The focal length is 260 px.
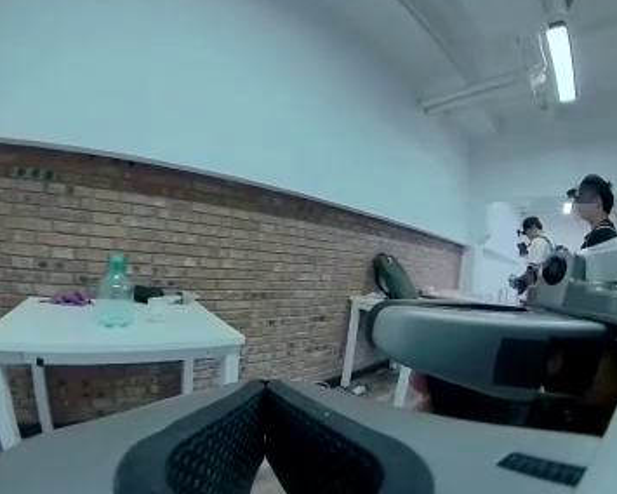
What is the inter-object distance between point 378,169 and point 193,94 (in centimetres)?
151.5

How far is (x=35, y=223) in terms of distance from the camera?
789 millimetres

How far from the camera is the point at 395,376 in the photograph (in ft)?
7.948

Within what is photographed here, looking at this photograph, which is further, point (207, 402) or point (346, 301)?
point (346, 301)

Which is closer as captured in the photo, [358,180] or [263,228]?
[263,228]

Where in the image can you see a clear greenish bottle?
[115, 293]

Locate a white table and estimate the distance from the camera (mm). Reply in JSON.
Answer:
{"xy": [174, 331], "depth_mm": 781}

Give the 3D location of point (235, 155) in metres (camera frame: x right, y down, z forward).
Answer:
(-0.372, -0.484, 1.305)

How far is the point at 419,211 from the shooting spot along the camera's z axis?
2.634 meters

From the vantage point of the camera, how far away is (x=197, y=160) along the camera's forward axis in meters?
1.169

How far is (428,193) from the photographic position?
277.4 cm

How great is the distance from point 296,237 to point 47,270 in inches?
56.32

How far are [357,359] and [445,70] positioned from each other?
10.096 ft

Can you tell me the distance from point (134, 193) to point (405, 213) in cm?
220.0

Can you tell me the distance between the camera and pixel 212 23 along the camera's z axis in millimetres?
1177

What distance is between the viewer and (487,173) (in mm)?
3657

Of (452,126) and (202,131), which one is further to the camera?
(452,126)

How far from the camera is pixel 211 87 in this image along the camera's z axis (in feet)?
3.932

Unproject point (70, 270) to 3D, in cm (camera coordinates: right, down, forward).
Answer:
(-106.9, 10.2, 89.7)
